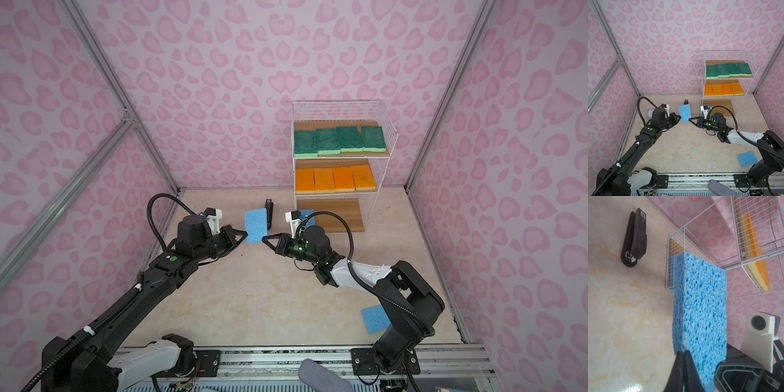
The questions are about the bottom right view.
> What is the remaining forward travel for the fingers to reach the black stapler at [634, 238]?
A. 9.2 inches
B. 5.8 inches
A
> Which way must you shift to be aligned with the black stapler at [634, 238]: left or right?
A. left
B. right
A
